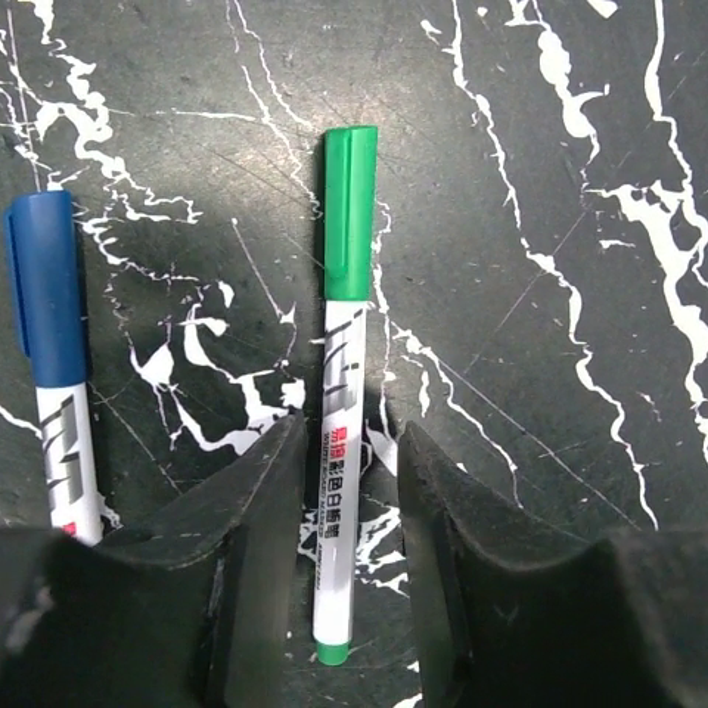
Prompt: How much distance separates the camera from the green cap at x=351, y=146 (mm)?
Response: 128 millimeters.

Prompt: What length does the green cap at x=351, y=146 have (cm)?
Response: around 3.8 centimeters

